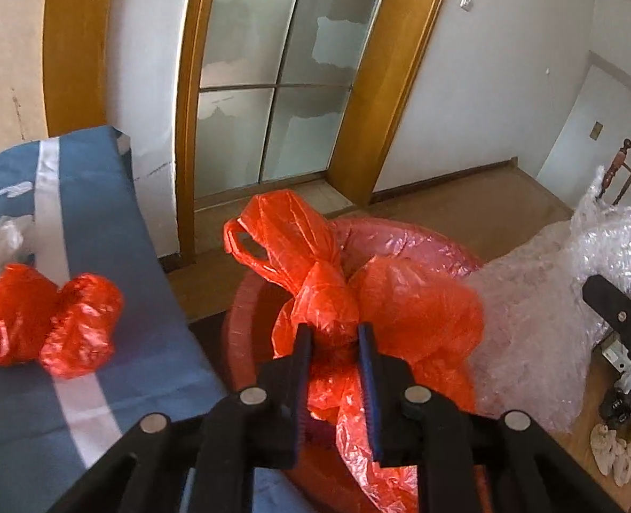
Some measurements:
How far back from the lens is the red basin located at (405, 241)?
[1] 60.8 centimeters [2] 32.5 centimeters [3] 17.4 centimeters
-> [2] 32.5 centimeters
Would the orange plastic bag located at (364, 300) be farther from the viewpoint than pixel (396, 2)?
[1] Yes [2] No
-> [2] No
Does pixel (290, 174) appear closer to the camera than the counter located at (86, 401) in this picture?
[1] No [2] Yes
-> [1] No
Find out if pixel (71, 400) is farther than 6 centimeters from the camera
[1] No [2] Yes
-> [2] Yes
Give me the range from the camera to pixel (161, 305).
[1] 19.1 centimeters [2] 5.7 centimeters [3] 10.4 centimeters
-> [1] 19.1 centimeters
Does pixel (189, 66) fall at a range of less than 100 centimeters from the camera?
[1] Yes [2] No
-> [1] Yes
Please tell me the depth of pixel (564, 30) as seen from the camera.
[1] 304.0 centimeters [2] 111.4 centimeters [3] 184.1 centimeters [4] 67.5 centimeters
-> [3] 184.1 centimeters
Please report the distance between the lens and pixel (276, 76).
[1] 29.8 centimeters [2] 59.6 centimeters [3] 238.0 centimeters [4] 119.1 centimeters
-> [4] 119.1 centimeters
